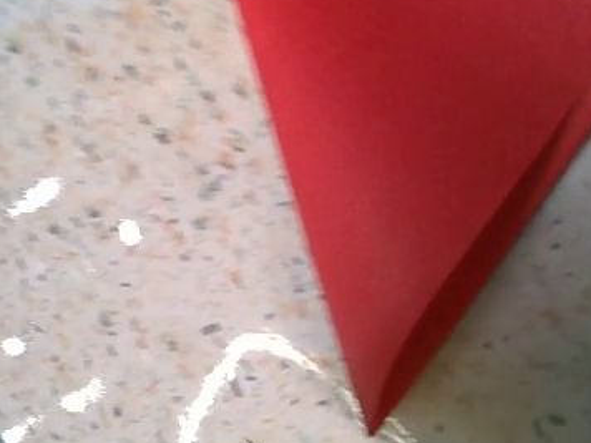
Okay, how far behind the spot at pixel (372,173) does the table seen at (206,400) sit?
4.0 cm.
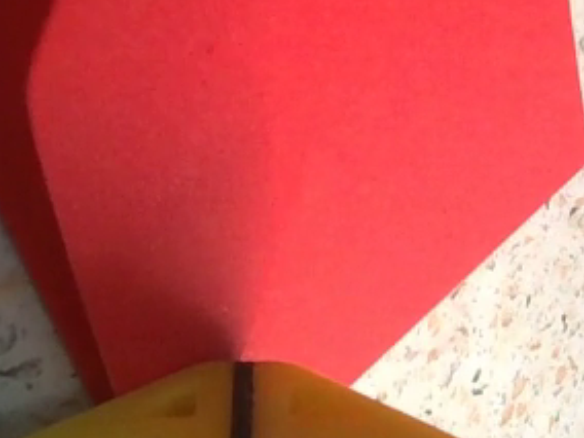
Okay, how far behind the spot at pixel (290,44) does the spot at pixel (517,406) sit?
5.7 cm.
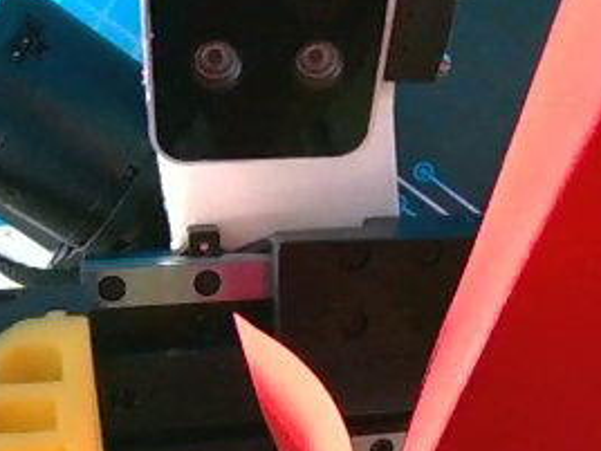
Okay, how far behind the spot at pixel (330,43) does the spot at pixel (474,48) sit?
57.3 cm.
